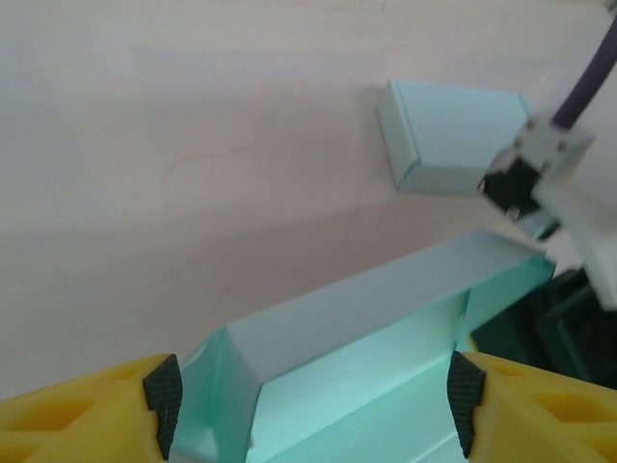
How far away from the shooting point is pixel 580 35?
577mm

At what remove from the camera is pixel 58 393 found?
72mm

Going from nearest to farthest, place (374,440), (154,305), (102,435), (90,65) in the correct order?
1. (102,435)
2. (374,440)
3. (154,305)
4. (90,65)

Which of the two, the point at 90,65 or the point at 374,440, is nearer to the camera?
the point at 374,440

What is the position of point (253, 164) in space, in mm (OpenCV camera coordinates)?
(-49, -59, 335)

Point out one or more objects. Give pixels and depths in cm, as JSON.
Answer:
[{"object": "box", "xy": [367, 328], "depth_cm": 14.8}]

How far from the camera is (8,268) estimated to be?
0.253 m

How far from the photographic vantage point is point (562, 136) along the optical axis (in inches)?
5.76

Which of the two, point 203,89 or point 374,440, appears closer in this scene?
point 374,440

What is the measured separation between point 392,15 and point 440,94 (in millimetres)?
188

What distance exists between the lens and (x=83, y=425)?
0.061 metres

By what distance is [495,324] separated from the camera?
18.2cm

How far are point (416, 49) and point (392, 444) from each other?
43.3cm

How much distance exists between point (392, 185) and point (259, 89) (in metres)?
0.163

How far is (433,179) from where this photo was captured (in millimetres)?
344

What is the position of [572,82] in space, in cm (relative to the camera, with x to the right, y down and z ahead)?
(35.8, -20.2, 51.0)

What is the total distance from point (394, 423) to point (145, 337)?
0.572 feet

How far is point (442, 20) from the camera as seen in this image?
0.510 metres
